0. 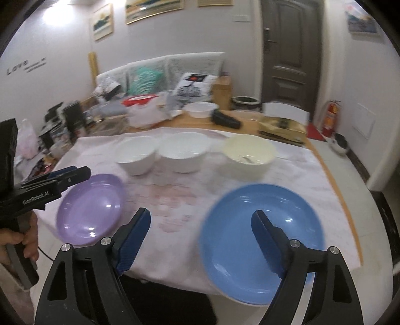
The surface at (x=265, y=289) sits fifteen centimetres from the camera.
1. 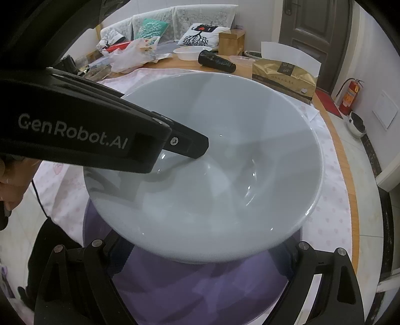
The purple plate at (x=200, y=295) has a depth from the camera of eleven centimetres.
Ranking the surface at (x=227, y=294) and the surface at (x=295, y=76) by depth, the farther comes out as the surface at (x=295, y=76).
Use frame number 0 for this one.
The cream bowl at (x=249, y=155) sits thirty-seven centimetres from the camera.
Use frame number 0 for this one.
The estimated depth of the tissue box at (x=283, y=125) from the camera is thirty-nine centimetres.
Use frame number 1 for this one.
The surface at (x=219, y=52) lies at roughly seventy-nine centimetres from the camera.
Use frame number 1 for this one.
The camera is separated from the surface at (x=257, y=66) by twenty-eight centimetres.
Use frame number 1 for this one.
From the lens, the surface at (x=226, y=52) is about seventy-eight centimetres away.
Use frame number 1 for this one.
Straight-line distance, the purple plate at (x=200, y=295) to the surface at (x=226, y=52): one hundred twelve centimetres.
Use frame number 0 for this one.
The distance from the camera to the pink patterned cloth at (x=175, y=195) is thirty centimetres.
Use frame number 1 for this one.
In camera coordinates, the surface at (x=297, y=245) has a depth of six centimetres.
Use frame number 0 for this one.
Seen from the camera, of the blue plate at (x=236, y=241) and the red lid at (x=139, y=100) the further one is the red lid.
